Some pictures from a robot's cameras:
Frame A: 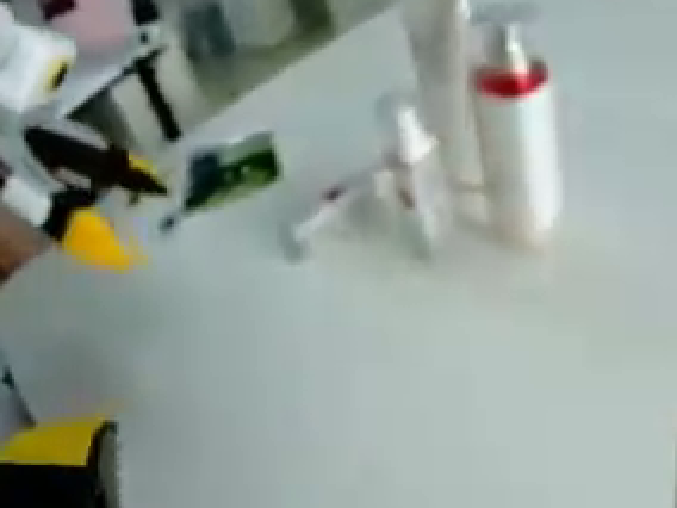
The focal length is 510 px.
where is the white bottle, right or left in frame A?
Right.
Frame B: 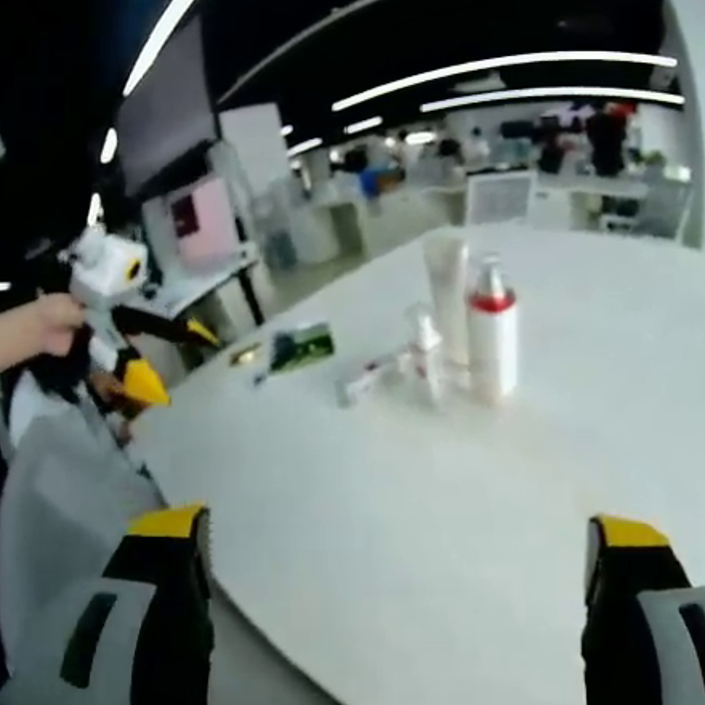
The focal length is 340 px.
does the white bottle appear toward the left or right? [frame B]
Right.
